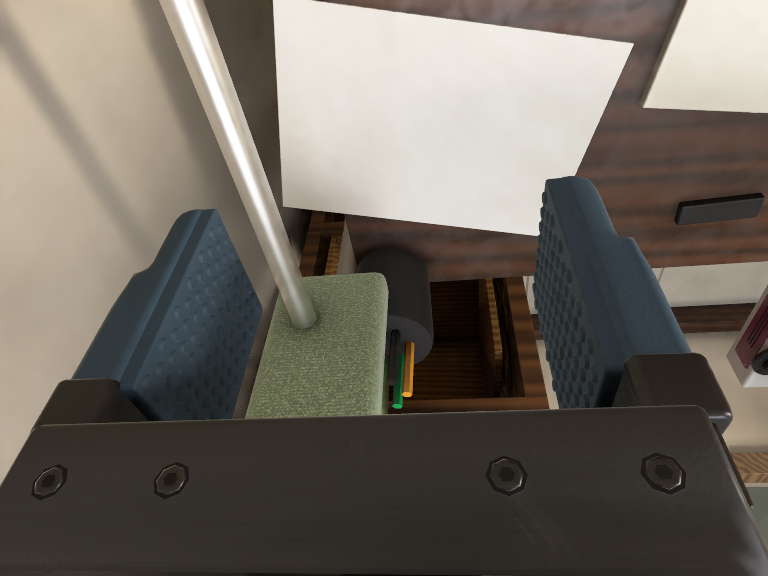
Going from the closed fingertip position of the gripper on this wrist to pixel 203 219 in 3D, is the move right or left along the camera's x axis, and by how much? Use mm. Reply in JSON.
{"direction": "left", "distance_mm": 43}

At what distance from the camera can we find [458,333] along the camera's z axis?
1.18 metres

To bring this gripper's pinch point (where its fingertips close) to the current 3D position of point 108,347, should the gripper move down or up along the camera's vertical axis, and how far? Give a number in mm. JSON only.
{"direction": "down", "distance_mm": 20}

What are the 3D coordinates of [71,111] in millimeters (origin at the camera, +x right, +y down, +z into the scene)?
(-282, -159, 450)

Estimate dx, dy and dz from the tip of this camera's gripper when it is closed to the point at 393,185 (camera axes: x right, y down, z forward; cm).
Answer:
(1.1, -11.3, 46.5)

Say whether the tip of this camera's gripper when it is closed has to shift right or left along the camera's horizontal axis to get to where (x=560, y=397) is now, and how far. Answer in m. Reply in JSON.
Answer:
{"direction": "right", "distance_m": 0.039}

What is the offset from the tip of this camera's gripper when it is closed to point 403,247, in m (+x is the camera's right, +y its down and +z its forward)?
(0.026, -0.045, 0.539)

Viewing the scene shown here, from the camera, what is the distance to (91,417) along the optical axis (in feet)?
0.27

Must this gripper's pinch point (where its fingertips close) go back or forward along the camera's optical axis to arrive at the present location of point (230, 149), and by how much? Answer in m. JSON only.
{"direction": "forward", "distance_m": 0.225}

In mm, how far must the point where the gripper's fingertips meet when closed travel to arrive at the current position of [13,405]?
381

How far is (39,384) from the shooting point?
1.305 feet

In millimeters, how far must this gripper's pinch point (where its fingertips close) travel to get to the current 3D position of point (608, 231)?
55

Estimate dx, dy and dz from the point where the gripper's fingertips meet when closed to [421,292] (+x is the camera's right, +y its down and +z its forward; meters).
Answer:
(0.047, 0.015, 0.490)

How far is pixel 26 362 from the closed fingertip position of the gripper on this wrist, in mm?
384

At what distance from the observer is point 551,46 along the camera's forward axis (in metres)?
0.47

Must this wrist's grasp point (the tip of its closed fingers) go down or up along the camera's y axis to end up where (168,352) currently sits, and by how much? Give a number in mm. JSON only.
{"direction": "down", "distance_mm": 22}

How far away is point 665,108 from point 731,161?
0.12 metres

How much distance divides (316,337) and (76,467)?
42.1cm

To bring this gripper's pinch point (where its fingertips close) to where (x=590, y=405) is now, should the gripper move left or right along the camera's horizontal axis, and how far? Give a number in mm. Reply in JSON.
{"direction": "right", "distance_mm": 36}

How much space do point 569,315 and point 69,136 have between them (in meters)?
0.49
